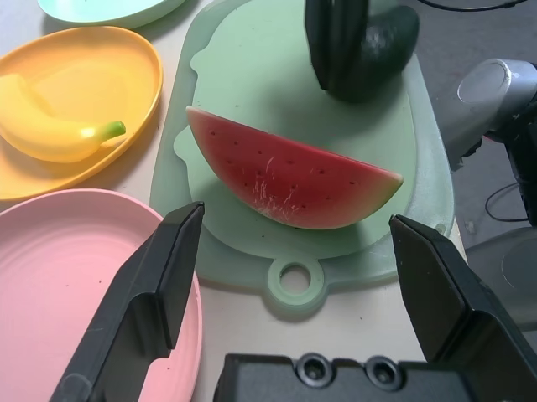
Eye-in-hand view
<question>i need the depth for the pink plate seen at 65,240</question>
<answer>roughly 20.8 centimeters</answer>
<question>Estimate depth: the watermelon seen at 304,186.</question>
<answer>roughly 15.9 centimeters</answer>
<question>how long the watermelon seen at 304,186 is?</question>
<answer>roughly 9.6 centimeters</answer>
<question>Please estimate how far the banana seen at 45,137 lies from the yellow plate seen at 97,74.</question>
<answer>roughly 10.1 centimeters</answer>
